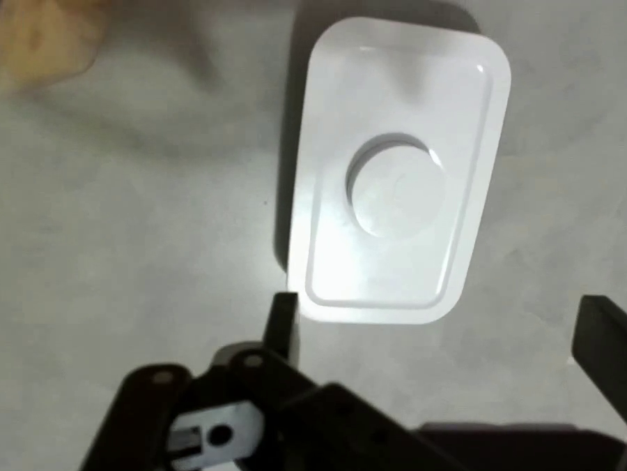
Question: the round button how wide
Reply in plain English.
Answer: Width-wise, the round button comes in at 0.051m.

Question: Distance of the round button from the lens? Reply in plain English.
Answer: From the viewpoint of this photo, the round button is 0.266m away.

